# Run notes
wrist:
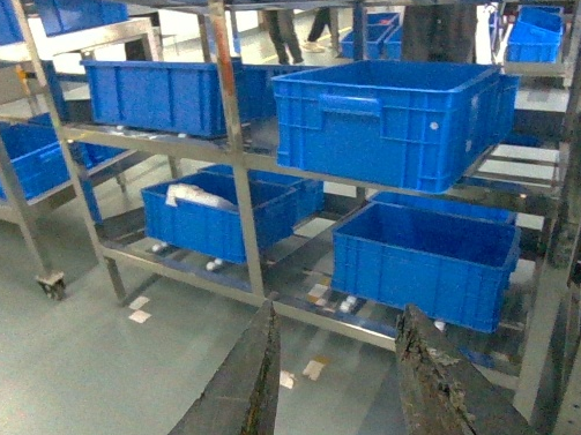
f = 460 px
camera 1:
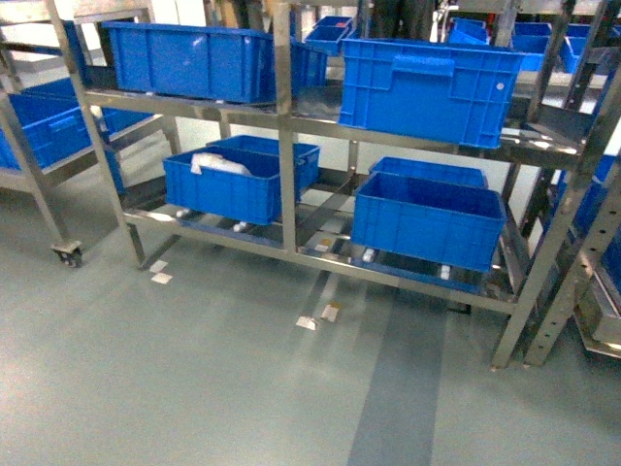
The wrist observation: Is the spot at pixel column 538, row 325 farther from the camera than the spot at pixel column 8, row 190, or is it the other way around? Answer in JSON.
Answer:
{"estimate": "spot at pixel column 8, row 190"}
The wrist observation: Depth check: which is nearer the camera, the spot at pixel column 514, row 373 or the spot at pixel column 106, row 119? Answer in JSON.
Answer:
{"estimate": "spot at pixel column 514, row 373"}
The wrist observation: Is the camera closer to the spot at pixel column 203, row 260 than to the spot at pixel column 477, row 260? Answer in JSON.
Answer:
{"estimate": false}
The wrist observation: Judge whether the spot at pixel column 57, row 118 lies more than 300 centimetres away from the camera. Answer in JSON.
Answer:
{"estimate": false}
